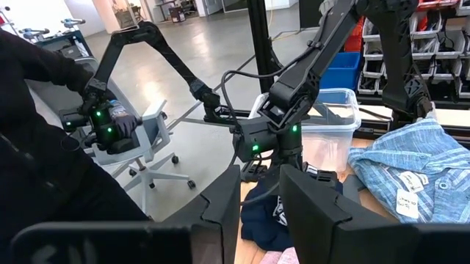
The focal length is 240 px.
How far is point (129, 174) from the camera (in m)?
2.082
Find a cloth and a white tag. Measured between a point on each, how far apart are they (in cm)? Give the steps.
Cloth: pixel (412, 169), depth ~ 47.8 cm
White tag: pixel (407, 198), depth ~ 43.8 cm
Gap across the image ~ 6.3 cm
Depth gap = 47.8 - 43.8 = 4.0 cm
Total distance = sqrt(gap across the image**2 + depth gap**2) = sqrt(6.3**2 + 4.0**2) = 7.5 cm
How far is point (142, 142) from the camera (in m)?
1.448
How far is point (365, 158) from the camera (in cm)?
53.5
